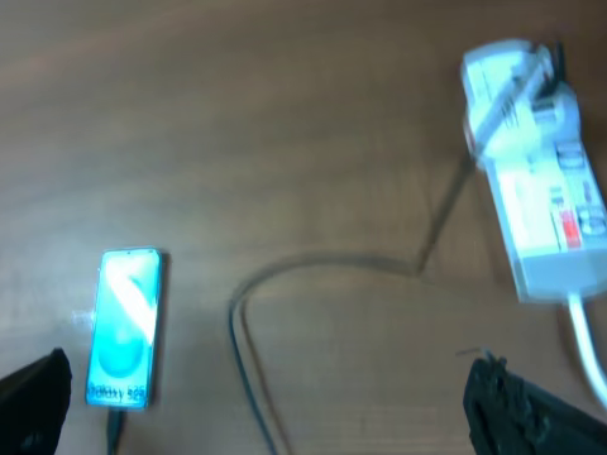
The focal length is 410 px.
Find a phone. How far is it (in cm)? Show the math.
Location: (130, 271)
Opposite edges: (117, 406), (134, 249)
Apparent span = √((134 - 117)² + (406 - 249)²) = 158 px
True span ≈ 14.8 cm
Distance from the camera = focal length × true span / apparent span = 410 × 14.8 / 158 = 38.4 cm
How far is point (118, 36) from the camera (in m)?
0.534
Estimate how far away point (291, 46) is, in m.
0.446
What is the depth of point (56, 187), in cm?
48.5
